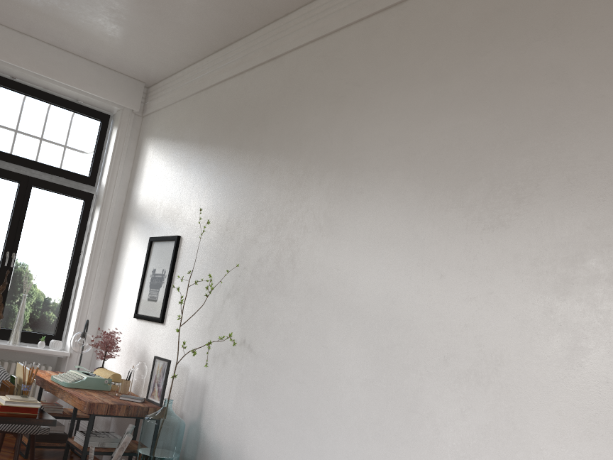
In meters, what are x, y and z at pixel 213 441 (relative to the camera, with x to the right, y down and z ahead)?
(-0.69, 1.56, 4.56)

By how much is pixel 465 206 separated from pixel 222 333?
2.33 m

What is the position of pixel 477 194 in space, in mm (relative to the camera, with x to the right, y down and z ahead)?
(866, -177, 3204)

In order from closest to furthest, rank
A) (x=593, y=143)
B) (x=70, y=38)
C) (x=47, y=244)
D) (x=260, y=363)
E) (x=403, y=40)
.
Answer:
1. (x=593, y=143)
2. (x=403, y=40)
3. (x=260, y=363)
4. (x=70, y=38)
5. (x=47, y=244)

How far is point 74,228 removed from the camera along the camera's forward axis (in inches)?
278

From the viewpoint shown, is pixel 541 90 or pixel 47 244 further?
pixel 47 244

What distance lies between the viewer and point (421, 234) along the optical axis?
3441 millimetres

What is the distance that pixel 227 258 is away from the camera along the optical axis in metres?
5.03

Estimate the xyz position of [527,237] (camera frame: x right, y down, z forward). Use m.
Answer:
(1.02, 0.04, 2.91)

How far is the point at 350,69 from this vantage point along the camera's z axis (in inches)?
170

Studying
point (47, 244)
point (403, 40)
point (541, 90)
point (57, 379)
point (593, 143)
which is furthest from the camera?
point (47, 244)

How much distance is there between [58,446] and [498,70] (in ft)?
16.3

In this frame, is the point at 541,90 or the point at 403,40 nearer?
the point at 541,90

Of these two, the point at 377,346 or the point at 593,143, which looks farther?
the point at 377,346

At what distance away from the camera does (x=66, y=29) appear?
20.2ft

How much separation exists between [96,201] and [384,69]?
4.32 metres

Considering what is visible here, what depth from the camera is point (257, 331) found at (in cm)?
445

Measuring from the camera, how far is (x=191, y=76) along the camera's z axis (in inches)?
252

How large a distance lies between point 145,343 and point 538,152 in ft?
13.5

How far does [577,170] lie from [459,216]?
646 millimetres

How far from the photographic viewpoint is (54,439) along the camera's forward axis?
5.73 meters

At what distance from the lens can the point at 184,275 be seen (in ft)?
18.2

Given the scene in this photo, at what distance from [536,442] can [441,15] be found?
2.43 meters
